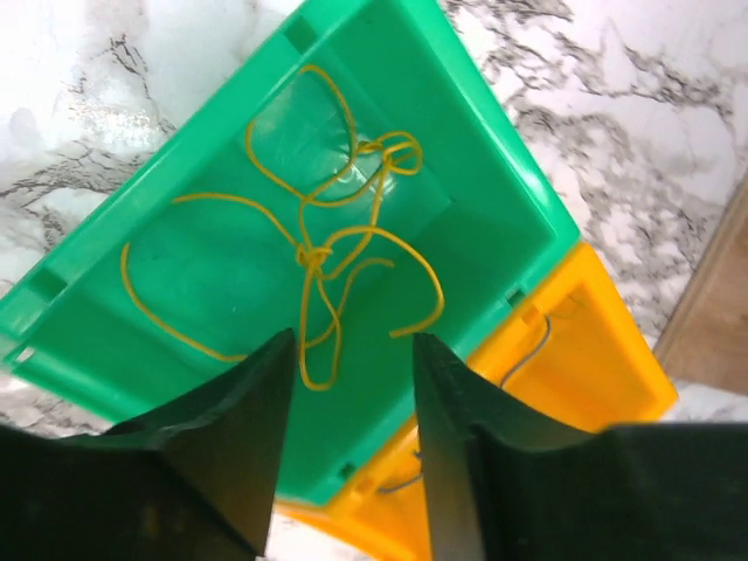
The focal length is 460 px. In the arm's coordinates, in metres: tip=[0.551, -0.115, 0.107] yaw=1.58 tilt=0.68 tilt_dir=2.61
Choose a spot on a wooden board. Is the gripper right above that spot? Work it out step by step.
Wooden board: pixel (703, 347)
Spot straight below the gripper: (303, 282)
Error right in the image ≈ 0.292 m
Error up in the image ≈ -0.083 m
Image right, in the arm's axes = (cos(yaw), sin(yaw)) = (cos(1.58), sin(1.58)) = (-0.009, 1.000)
Image up, in the arm's axes = (-sin(yaw), cos(yaw)) = (-1.000, -0.009)
Move = error right × image right + error up × image up = 0.292 × (-0.009, 1.000) + (-0.083) × (-1.000, -0.009) = (0.080, 0.293) m
Target = tip + move = (0.551, -0.115) + (0.080, 0.293) = (0.631, 0.178) m
Length of the move = √(0.080² + 0.293²) = 0.304 m
Lined up (within 0.02 m)? 0.304 ≥ 0.02, so no
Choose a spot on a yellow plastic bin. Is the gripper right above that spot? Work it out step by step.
Yellow plastic bin: pixel (590, 373)
Spot straight below the gripper: (303, 282)
Error right in the image ≈ 0.149 m
Error up in the image ≈ -0.060 m
Image right, in the arm's axes = (cos(yaw), sin(yaw)) = (cos(1.58), sin(1.58)) = (-0.009, 1.000)
Image up, in the arm's axes = (-sin(yaw), cos(yaw)) = (-1.000, -0.009)
Move = error right × image right + error up × image up = 0.149 × (-0.009, 1.000) + (-0.060) × (-1.000, -0.009) = (0.059, 0.150) m
Target = tip + move = (0.551, -0.115) + (0.059, 0.150) = (0.610, 0.035) m
Length of the move = √(0.059² + 0.150²) = 0.161 m
Lined up (within 0.02 m)? 0.161 ≥ 0.02, so no
